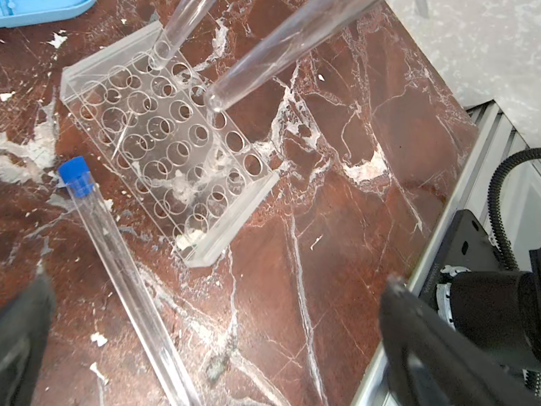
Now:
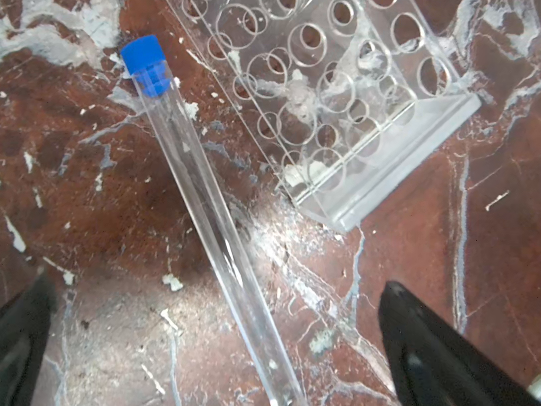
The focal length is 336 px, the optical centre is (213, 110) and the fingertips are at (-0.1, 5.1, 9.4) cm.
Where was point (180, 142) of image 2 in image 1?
[101, 228]
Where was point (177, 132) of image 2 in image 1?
[99, 221]
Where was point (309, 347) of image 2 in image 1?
[207, 375]
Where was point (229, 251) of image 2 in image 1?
[141, 306]
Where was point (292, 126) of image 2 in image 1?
[177, 207]
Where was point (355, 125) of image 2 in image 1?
[218, 202]
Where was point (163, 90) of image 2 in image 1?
[88, 192]
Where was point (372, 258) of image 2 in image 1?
[243, 295]
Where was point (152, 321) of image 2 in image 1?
[83, 375]
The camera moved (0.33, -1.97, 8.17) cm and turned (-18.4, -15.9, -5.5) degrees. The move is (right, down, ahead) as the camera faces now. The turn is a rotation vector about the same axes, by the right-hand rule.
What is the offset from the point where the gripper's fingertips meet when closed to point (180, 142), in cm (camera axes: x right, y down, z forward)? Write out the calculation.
Same point in image 1: (101, 228)
Lens distortion: small, but non-square pixels can throw off triangulation
Estimated depth ≈ 14.2 cm
Right of the camera = (x - centre x) * depth / focal length = (180 - 213) * 14.2 / 336 = -1.4 cm
Down from the camera = (y - centre y) * depth / focal length = (142 - 110) * 14.2 / 336 = 1.4 cm
From the fingertips = (right, down, depth) - fingertips = (-1.4, 1.4, 14.2) - (-0.1, 5.1, 9.4) = (-1.3, -3.7, 4.8) cm
Is that point where the fingertips would close? no
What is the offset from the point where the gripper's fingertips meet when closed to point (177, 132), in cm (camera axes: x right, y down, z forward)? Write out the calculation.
Same point in image 1: (99, 221)
Lens distortion: small, but non-square pixels can throw off triangulation
Estimated depth ≈ 14.2 cm
Right of the camera = (x - centre x) * depth / focal length = (177 - 213) * 14.2 / 336 = -1.5 cm
Down from the camera = (y - centre y) * depth / focal length = (132 - 110) * 14.2 / 336 = 0.9 cm
From the fingertips = (right, down, depth) - fingertips = (-1.5, 0.9, 14.2) - (-0.1, 5.1, 9.4) = (-1.4, -4.2, 4.8) cm
Is that point where the fingertips would close? no
